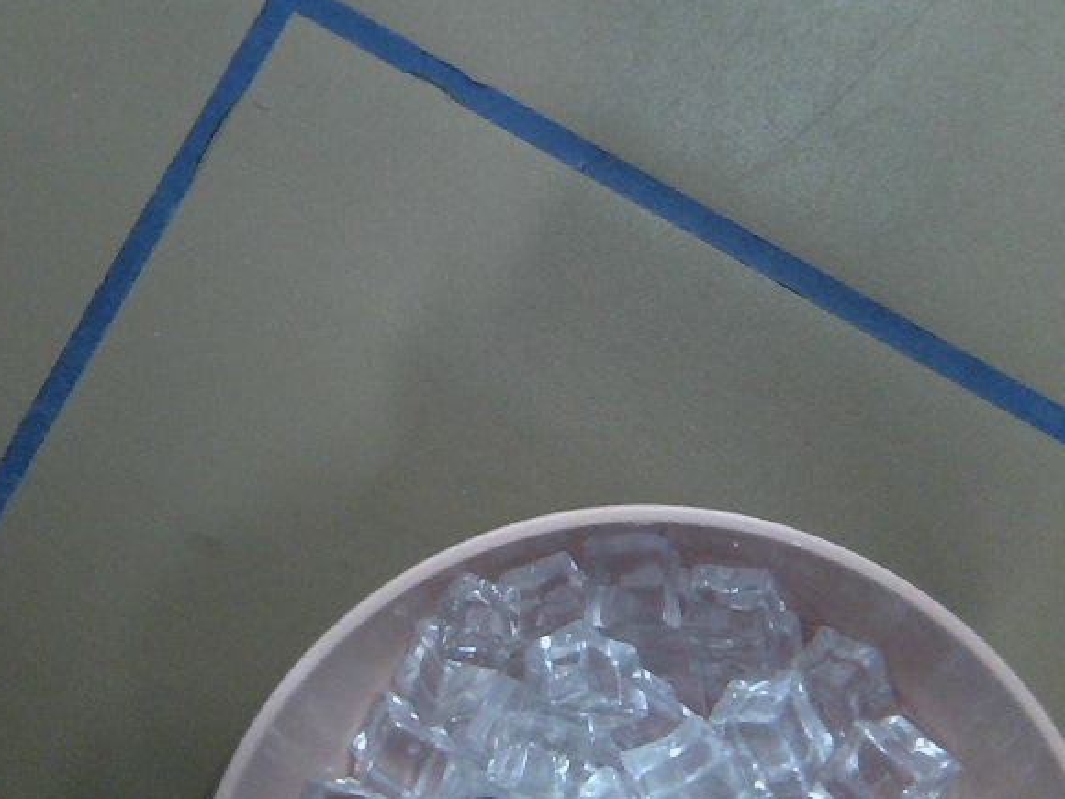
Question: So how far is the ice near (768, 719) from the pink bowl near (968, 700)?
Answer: I'd say 0.047 metres.

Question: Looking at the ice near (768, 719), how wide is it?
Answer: 0.030 metres

